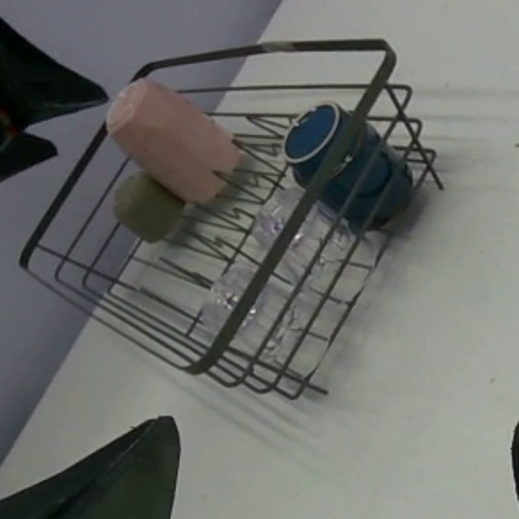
Input: How much length does the pale pink cup have in centimetres? Use a full sentence.
Output: The real-world length of the pale pink cup comes to approximately 12.4 centimeters.
Input: Could a parallel gripper set to 10 centimeters close around the pale pink cup?
Output: yep
Input: Which sits in front relative to the camera, the dish rack or the pale pink cup? Use a full sentence.
Output: Weighing the dish rack against the pale pink cup for camera distance, the nearer is the pale pink cup.
